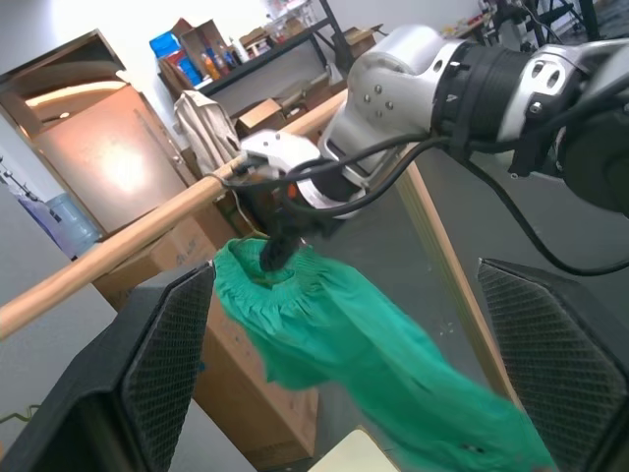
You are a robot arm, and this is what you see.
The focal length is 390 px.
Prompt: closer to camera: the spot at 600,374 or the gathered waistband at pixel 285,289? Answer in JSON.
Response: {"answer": "spot at 600,374"}

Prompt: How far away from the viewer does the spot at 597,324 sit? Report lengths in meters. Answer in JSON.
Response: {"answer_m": 0.07}

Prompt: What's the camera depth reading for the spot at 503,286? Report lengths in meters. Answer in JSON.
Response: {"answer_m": 0.09}

